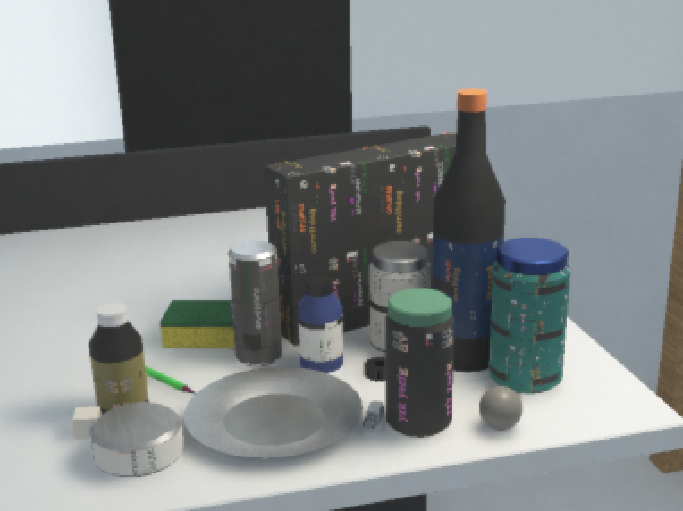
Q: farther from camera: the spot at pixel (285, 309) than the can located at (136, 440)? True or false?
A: True.
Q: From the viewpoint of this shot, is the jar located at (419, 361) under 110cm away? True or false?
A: True.
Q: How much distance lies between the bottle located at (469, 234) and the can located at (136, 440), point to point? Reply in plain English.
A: About 39.1cm apart.
